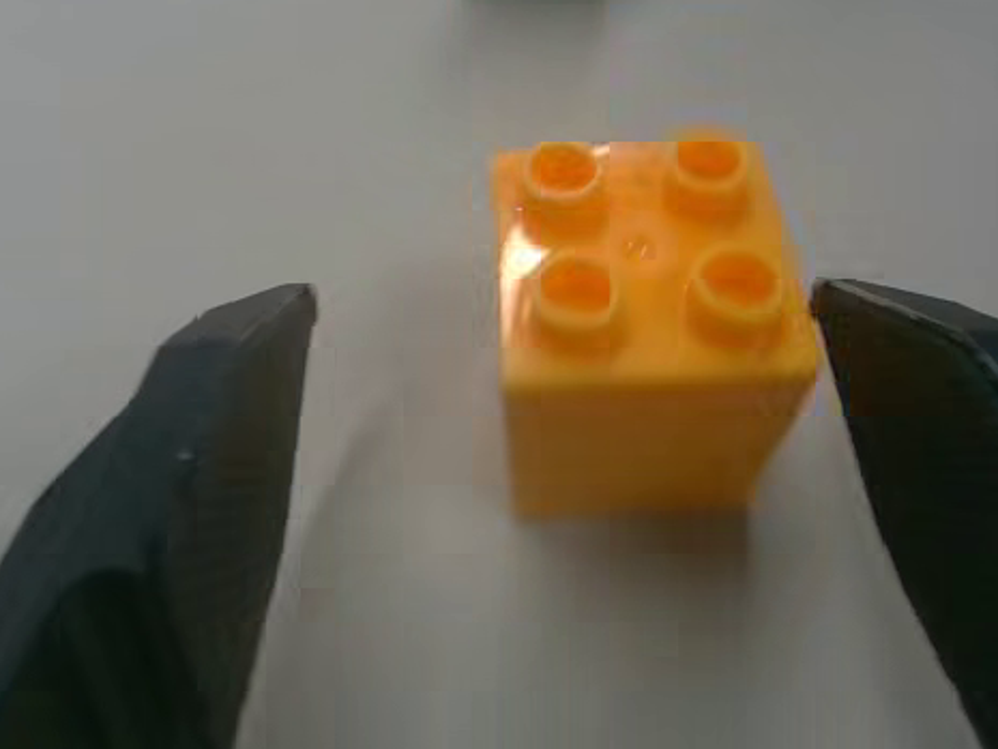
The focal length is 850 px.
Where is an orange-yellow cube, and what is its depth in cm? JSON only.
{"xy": [659, 346], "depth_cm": 8.2}
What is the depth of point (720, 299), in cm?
8.0
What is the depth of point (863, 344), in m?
0.09
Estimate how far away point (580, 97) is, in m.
0.16
